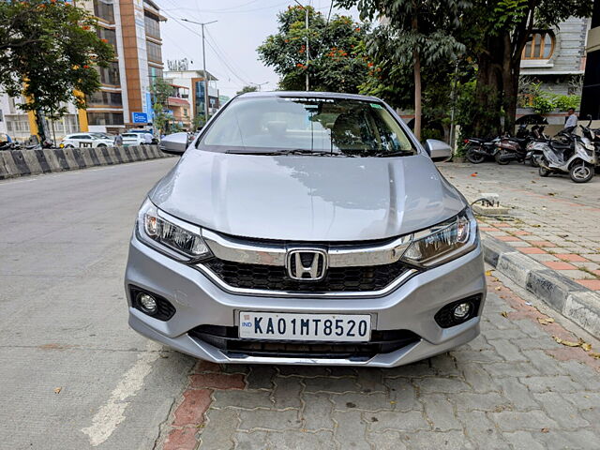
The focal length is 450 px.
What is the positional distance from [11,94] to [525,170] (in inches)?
887

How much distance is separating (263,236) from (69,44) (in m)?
22.0

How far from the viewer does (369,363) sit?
75.1 inches

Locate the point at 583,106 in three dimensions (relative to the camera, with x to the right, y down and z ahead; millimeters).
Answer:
(9451, -3952, 15031)

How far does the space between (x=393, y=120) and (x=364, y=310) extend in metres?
1.94

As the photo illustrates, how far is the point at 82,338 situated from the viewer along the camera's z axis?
2682 millimetres

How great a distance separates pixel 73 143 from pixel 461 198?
108 ft

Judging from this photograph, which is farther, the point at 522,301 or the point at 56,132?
the point at 56,132

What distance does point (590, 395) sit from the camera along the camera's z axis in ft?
7.19

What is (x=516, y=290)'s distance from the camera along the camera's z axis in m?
3.62

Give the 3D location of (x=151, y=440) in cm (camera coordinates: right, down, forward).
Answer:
(-60, 87, 182)

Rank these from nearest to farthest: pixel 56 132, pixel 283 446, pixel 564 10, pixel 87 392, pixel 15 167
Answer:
pixel 283 446
pixel 87 392
pixel 15 167
pixel 564 10
pixel 56 132

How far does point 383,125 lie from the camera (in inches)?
129

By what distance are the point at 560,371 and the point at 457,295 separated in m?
0.92

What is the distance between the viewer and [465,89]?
1545 cm

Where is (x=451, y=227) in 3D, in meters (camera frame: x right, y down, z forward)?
(0.71, 0.01, 2.11)

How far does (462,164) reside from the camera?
14.3 metres

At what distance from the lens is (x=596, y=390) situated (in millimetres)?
2236

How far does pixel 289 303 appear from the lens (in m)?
1.84

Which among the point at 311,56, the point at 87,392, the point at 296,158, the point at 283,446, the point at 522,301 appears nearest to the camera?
the point at 283,446

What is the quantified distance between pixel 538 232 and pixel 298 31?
2726 centimetres

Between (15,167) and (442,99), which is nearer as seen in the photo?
(15,167)

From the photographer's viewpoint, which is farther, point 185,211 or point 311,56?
point 311,56
